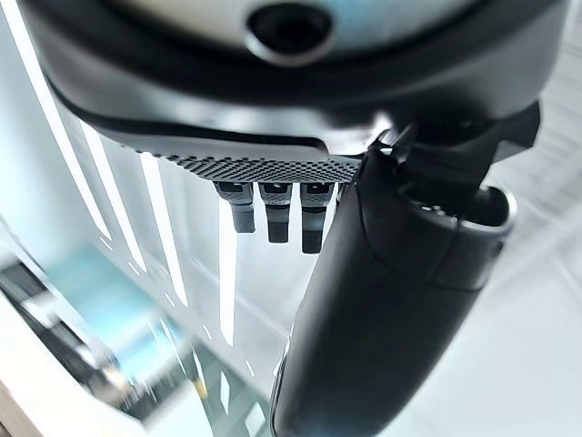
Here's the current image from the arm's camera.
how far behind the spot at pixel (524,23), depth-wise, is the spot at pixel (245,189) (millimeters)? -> 103 mm.
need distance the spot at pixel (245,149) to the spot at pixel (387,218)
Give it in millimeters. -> 37 mm.
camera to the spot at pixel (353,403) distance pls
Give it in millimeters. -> 84 mm.
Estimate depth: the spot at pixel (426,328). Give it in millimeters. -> 68 mm.
